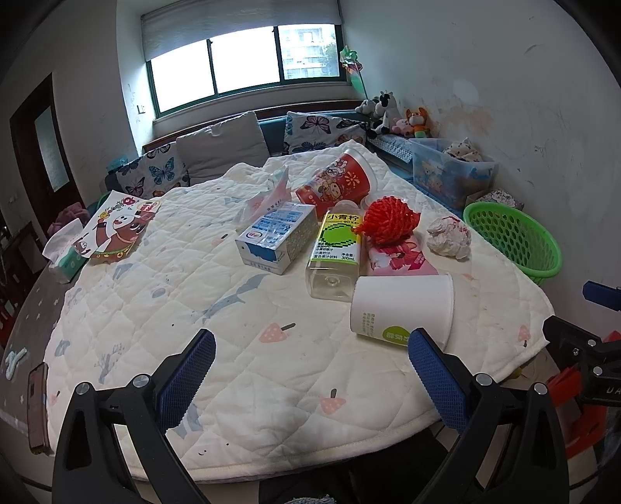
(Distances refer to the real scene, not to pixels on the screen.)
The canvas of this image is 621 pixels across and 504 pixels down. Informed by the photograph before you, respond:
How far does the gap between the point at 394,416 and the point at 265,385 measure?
0.112m

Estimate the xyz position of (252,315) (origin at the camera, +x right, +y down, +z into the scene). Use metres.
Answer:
(-0.062, 0.055, 0.250)

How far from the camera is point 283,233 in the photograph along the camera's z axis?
0.944ft

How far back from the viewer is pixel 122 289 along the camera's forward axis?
305 millimetres

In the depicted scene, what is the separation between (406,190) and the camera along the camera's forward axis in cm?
44.1

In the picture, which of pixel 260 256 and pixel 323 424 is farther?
pixel 260 256

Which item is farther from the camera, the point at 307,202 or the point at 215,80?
the point at 215,80

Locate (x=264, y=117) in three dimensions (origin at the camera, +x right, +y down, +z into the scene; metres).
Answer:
(-0.373, -1.210, 1.680)

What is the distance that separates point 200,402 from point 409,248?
270 mm

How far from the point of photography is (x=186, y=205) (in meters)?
0.505

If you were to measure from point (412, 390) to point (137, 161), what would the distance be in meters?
1.916

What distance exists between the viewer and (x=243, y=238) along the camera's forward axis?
287mm

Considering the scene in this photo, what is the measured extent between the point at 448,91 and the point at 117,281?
64.89 inches

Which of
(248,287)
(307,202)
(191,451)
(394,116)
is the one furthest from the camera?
(394,116)

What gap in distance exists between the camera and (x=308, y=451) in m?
0.141

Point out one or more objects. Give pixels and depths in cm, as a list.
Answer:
- tipped white paper cup [402, 310]: 17.1 cm

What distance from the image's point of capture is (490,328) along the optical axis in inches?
7.67

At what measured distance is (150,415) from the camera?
0.153 feet
